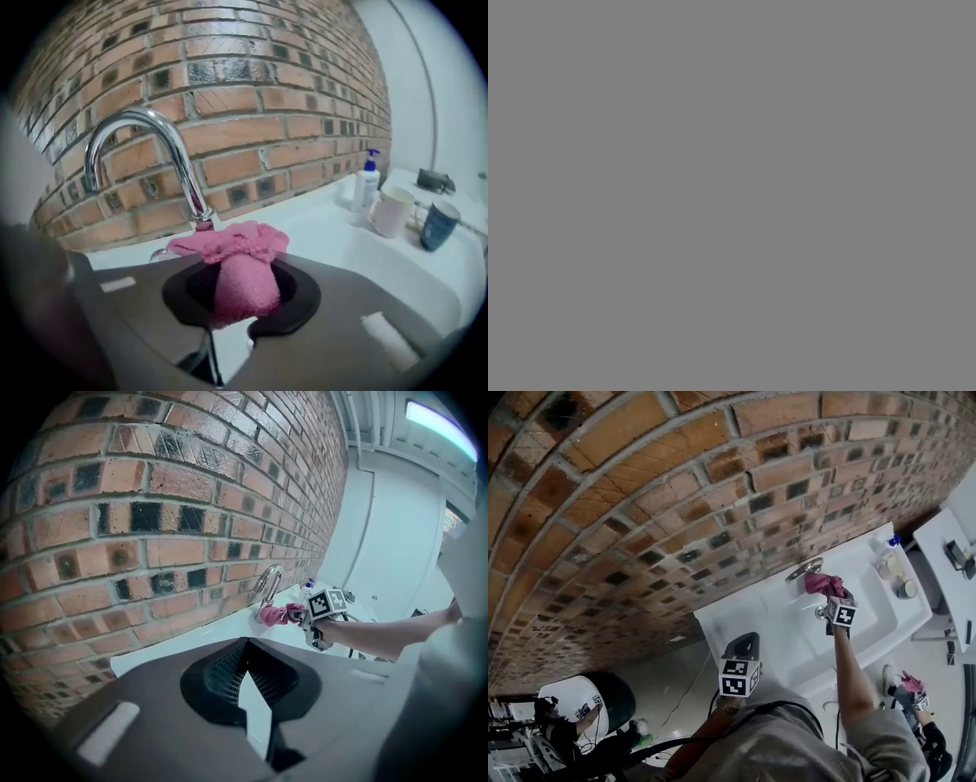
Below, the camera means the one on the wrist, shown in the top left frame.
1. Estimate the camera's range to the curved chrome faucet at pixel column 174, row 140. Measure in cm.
Roughly 10.8 centimetres from the viewpoint.
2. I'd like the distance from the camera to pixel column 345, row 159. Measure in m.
0.309 metres, roughly.
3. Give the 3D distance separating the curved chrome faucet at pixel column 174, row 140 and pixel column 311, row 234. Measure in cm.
The distance is about 27.5 centimetres.
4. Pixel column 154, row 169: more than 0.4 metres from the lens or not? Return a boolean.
false
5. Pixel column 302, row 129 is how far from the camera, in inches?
8.9 inches from the camera.
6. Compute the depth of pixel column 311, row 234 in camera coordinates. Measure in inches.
Approximately 8.2 inches.
